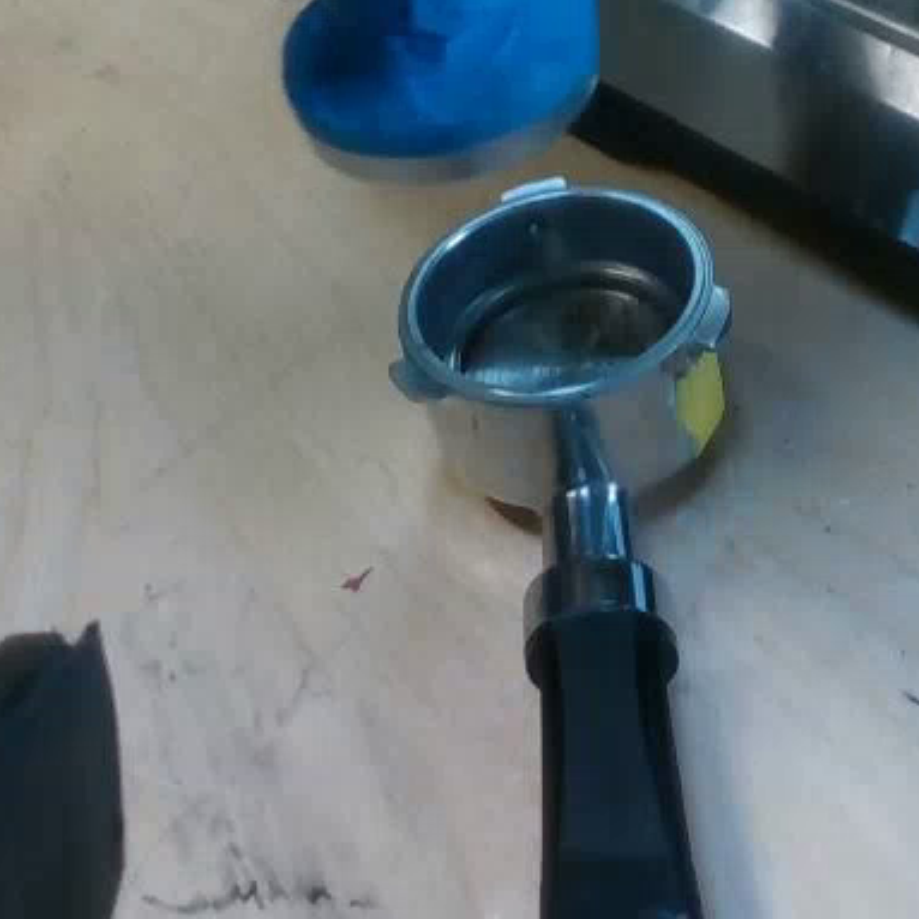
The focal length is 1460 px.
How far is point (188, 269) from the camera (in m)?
0.347
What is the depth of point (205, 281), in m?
0.343
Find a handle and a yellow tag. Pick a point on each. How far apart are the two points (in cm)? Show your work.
Handle: pixel (598, 665), depth ≈ 23.5 cm
Yellow tag: pixel (701, 389), depth ≈ 26.5 cm
Gap across the image ≈ 4.9 cm
Depth gap = 26.5 − 23.5 = 3.0 cm
Distance = √(gap across the image² + depth gap²) = √(4.9² + 3.0²) = 5.7 cm
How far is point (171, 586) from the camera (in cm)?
28.8
